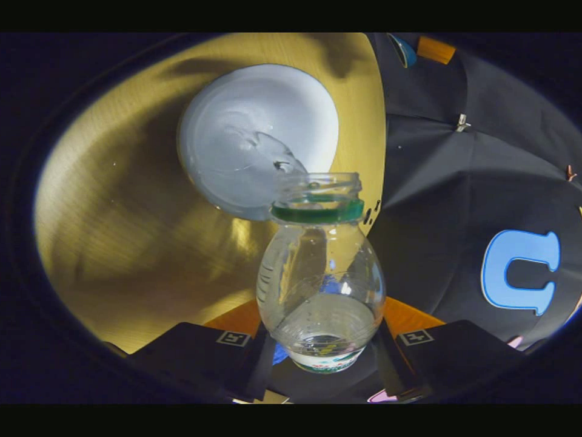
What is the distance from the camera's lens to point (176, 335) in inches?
2.65

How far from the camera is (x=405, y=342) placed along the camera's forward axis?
0.197 ft

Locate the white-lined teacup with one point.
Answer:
(248,136)

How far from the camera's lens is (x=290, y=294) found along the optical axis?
83 mm

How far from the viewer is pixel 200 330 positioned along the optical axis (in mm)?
76

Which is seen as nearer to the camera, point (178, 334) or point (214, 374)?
point (214, 374)

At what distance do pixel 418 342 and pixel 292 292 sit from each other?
0.06 m

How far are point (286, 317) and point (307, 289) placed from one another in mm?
20

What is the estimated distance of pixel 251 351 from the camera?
67mm

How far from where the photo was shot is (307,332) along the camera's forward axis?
0.08 metres

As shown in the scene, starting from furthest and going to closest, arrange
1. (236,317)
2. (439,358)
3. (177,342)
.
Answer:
1. (236,317)
2. (177,342)
3. (439,358)

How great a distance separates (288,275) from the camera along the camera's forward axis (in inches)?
3.30

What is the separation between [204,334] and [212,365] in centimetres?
2.5

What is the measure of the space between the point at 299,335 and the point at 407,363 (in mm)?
53

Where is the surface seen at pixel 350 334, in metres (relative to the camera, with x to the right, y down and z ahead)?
(0.027, 0.062, 0.077)

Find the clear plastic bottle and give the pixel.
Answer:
(321, 285)

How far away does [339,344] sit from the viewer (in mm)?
77

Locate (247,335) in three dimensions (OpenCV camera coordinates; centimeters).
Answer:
(-2.3, 6.1, 7.7)
